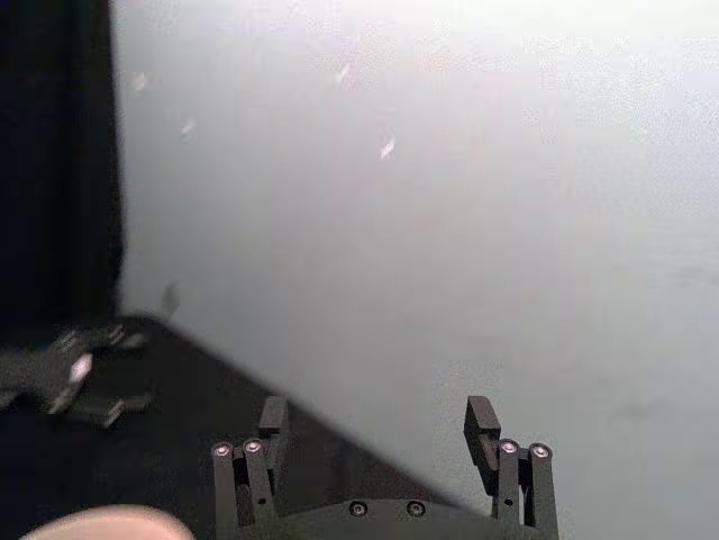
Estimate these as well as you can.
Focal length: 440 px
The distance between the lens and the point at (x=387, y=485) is 0.480 meters.
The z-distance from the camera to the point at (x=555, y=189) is 0.385 meters.
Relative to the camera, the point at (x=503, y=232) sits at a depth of 0.419 meters.
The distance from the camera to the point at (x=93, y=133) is 0.890 meters.
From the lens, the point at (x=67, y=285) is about 0.949 meters away.
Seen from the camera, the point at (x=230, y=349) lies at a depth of 0.738 meters.
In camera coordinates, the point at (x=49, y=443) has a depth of 0.496 meters.
